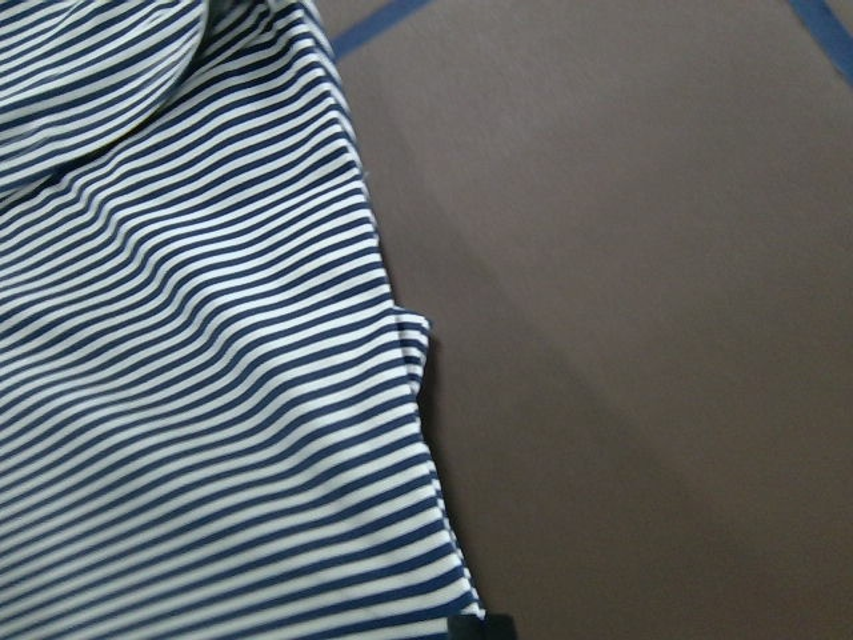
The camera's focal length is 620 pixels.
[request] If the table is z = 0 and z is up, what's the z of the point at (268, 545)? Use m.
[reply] It's 0.016 meters up.
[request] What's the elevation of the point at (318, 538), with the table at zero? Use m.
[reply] Its height is 0.019 meters.
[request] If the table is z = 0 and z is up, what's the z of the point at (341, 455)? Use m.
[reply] It's 0.020 meters up.
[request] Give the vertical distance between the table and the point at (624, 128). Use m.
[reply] Its height is 0.000 meters.
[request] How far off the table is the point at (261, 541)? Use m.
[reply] Its height is 0.015 meters.
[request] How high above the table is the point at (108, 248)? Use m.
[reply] Its height is 0.000 meters.
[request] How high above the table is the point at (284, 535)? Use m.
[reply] Its height is 0.017 meters.
